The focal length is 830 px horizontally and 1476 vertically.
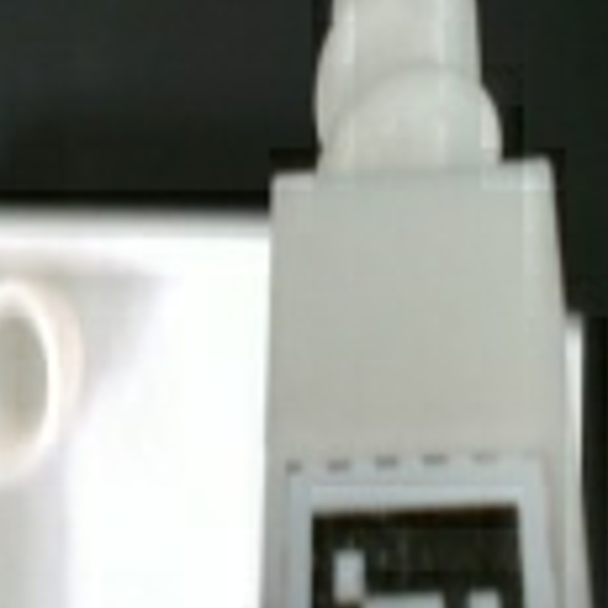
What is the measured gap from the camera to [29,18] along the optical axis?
255 millimetres

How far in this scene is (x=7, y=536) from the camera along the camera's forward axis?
0.866ft

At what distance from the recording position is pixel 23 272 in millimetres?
253

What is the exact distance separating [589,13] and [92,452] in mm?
173

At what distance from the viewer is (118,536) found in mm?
265

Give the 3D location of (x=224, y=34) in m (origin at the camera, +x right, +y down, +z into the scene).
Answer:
(-0.024, -0.046, 0.256)

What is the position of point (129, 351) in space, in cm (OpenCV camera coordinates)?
(-5.3, 0.8, 26.1)

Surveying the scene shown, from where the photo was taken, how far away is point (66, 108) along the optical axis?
0.843 feet

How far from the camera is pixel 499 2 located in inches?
10.09

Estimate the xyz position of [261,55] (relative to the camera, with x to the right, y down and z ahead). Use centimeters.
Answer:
(-1.3, -4.3, 25.6)

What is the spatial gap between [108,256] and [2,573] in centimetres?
6.4

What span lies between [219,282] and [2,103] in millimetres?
71

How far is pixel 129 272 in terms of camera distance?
259mm

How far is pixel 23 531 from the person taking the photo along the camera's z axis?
10.40 inches

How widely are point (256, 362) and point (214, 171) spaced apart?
3.6 cm

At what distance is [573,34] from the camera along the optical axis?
0.843 feet
